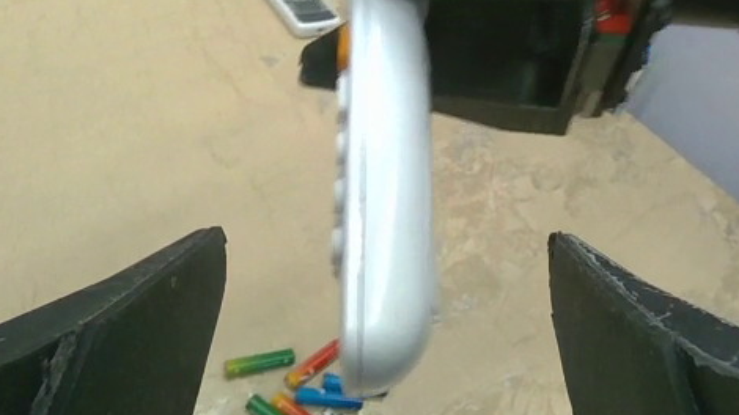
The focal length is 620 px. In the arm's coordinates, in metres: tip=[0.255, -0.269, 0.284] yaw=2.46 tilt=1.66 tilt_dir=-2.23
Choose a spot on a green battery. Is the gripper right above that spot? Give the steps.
Green battery: at (257, 406)
Where the gripper would land: (385, 252)
Gap right in the image ≈ -0.015 m
Gap up in the image ≈ 0.071 m, after correcting for the viewing angle (in raw pixels, the point is below the landing spot)
Image right, in the arm's axes = (cos(yaw), sin(yaw)) = (cos(2.46), sin(2.46)) = (-0.777, 0.630)
Image up, in the arm's axes = (-sin(yaw), cos(yaw)) = (-0.630, -0.777)
Move = gap right × image right + gap up × image up = -0.015 × (-0.777, 0.630) + 0.071 × (-0.630, -0.777) = (-0.033, -0.065) m
New position = tip + move = (0.255, -0.269) + (-0.033, -0.065) = (0.222, -0.334) m
Length of the move = √((-0.033)² + (-0.065)²) = 0.073 m
Lined up (within 0.02 m)? 0.073 ≥ 0.02, so no
